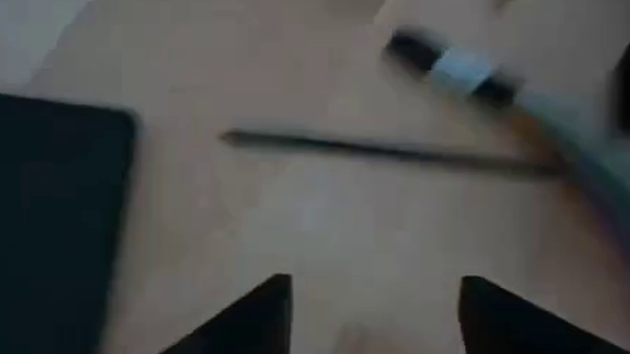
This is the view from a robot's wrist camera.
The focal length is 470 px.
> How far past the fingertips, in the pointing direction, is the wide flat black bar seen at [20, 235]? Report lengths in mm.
35 mm
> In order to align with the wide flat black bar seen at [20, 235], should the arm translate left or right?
left
